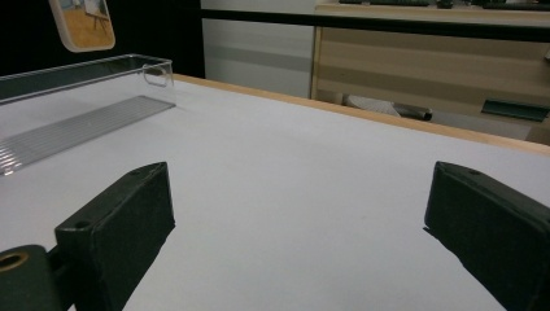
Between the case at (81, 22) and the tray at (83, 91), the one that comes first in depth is the case.
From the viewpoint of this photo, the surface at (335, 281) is 19.3 centimeters away.
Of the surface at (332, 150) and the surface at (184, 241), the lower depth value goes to the surface at (184, 241).
